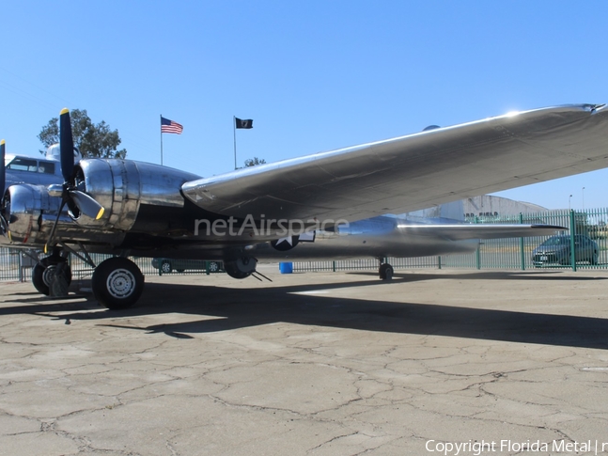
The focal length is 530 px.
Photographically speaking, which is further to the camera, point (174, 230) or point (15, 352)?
point (174, 230)

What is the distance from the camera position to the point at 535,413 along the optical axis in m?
3.38

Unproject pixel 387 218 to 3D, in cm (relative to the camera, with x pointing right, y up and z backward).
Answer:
(247, 28, -1585)

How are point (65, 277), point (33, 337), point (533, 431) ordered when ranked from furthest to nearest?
1. point (65, 277)
2. point (33, 337)
3. point (533, 431)

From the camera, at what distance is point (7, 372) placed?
14.8 ft

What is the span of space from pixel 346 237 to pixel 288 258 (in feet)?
6.35

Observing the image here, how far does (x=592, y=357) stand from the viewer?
4.95 m

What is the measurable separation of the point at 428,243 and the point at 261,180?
10.0 m

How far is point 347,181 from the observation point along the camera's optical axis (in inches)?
293

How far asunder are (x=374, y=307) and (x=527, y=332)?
10.2 ft

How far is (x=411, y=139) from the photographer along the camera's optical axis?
5909 mm

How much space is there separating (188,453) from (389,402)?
1.49 meters

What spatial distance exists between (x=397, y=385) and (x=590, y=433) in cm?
137

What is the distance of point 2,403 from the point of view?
3562 millimetres

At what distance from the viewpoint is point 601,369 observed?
4496 millimetres

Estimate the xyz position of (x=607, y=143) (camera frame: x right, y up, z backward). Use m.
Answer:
(3.05, 0.85, -5.50)

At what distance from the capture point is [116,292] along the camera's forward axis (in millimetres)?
8672

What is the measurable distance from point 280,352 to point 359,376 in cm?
128

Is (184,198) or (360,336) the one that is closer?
(360,336)

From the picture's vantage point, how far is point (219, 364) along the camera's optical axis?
484 cm

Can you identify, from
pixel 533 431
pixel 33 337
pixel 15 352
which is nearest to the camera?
pixel 533 431

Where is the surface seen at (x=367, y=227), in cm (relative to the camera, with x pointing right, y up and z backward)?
(181, 3, -1519)

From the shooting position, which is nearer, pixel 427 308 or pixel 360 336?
pixel 360 336
